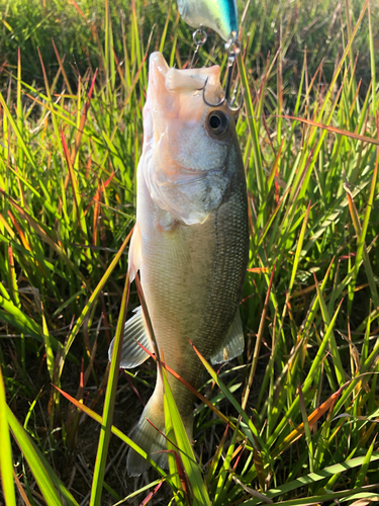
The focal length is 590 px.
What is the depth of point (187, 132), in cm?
36.6
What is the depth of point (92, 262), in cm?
47.9
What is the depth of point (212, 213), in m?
0.36
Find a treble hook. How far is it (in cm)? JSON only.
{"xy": [229, 73], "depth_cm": 34.5}
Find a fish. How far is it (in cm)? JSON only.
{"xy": [185, 241], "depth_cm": 36.1}
